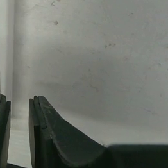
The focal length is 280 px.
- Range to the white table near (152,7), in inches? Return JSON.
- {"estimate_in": 6.2}
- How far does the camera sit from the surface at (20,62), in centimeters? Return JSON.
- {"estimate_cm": 16.9}
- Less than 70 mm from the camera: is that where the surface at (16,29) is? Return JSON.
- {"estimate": false}
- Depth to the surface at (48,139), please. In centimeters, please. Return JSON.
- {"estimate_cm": 8.7}
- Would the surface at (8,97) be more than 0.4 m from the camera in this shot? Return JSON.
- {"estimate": false}
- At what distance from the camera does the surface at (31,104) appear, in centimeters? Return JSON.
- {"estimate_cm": 14.8}
